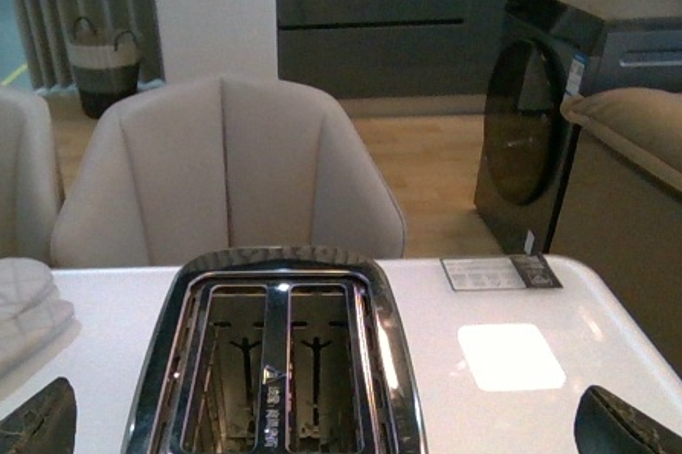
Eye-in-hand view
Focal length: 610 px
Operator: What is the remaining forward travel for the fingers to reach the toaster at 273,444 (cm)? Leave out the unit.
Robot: 13.8
